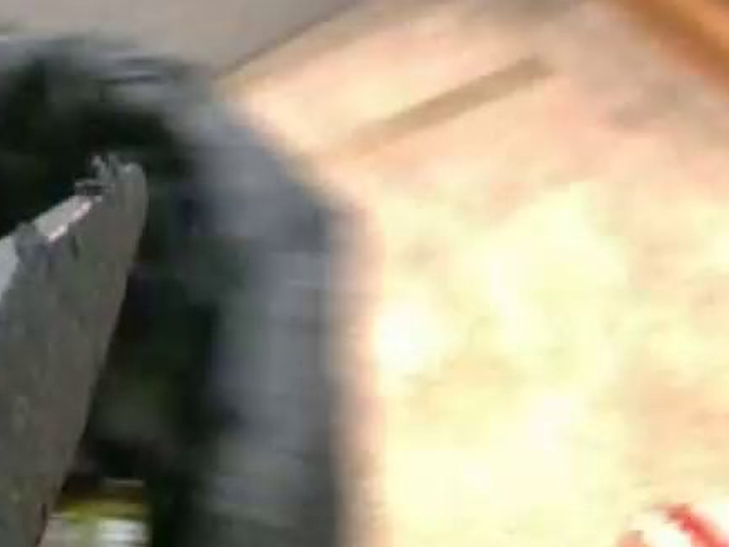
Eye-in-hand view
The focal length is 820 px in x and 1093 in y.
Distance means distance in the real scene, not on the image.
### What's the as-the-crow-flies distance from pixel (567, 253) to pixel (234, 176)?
Roughly 58.6 cm

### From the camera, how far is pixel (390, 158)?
Roughly 86.3 cm

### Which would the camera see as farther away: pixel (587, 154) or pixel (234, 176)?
Pixel (587, 154)

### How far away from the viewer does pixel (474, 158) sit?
Roughly 87.9 cm

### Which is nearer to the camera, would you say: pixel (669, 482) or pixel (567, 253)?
Pixel (669, 482)

